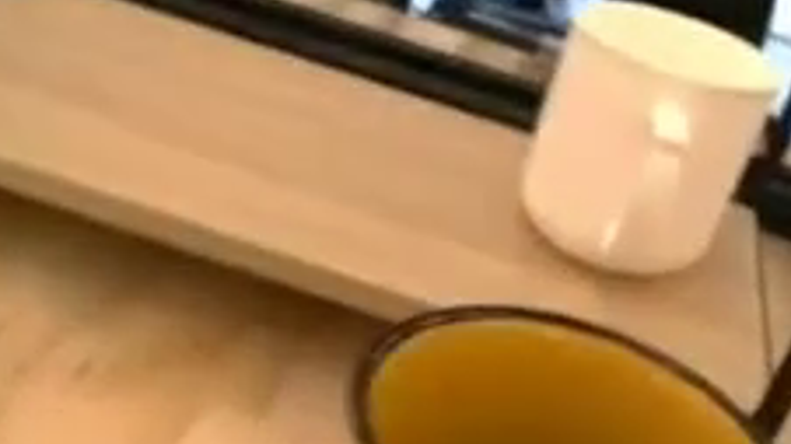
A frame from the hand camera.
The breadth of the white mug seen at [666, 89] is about 0.080 m.
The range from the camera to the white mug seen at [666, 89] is 0.408 m.
